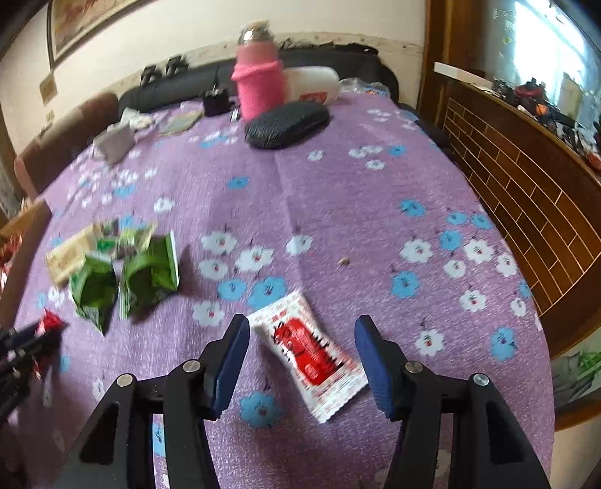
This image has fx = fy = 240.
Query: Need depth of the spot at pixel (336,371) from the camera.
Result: 10.7 cm
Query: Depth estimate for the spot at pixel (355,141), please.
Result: 29.0 cm
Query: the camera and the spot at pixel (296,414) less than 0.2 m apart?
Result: yes
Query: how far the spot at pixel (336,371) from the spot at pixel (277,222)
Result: 12.8 cm
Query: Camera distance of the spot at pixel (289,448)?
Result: 8.9 cm
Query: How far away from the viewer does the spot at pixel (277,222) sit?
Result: 19.8 cm
